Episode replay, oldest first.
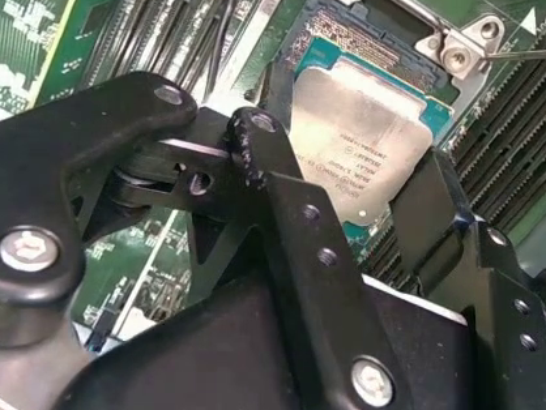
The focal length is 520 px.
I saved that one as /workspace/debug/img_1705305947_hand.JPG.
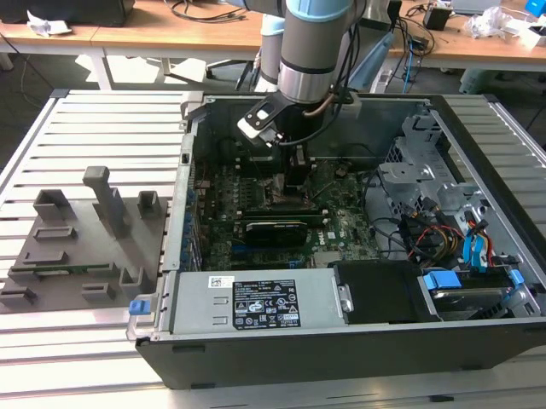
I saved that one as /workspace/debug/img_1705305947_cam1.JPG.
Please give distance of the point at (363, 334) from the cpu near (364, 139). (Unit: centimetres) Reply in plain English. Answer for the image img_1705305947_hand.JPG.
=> Approximately 8.1 centimeters.
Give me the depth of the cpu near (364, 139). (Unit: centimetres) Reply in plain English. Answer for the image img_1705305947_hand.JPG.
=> 14.1 centimeters.
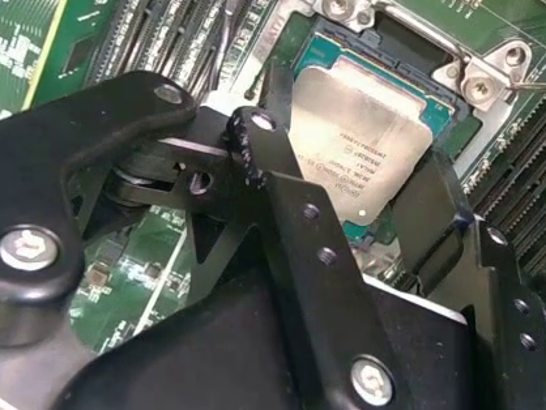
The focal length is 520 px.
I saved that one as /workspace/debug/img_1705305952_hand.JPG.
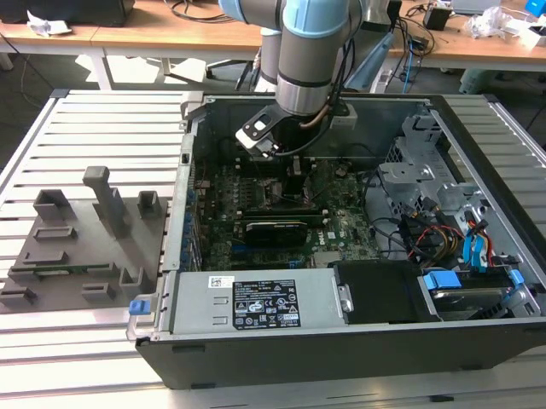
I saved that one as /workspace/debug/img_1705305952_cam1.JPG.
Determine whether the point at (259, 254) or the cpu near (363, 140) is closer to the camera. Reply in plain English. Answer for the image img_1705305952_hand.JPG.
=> The point at (259, 254) is closer to the camera.
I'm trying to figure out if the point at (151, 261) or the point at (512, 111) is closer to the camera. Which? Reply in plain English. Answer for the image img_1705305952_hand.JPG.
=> That's the point at (512, 111).
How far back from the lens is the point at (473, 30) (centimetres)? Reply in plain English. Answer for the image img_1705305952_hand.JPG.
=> Around 13.8 centimeters.
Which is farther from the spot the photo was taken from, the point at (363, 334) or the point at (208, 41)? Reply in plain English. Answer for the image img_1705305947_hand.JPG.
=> The point at (208, 41) is further away.
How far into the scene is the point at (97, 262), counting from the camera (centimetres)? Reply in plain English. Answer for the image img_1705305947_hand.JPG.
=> It's roughly 21.9 centimeters from the lens.
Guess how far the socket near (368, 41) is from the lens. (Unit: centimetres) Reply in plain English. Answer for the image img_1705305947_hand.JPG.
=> Roughly 15.8 centimeters from the viewpoint.
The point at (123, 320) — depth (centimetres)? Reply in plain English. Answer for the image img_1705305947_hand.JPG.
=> 23.2 centimeters.
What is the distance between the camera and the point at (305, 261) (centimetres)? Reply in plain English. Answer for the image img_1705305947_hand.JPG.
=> Around 7.6 centimeters.
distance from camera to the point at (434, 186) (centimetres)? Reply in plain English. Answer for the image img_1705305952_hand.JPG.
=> Estimated at 13.5 centimeters.
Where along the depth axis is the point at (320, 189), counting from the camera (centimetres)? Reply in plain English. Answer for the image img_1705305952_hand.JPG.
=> Maybe 9.5 centimeters.
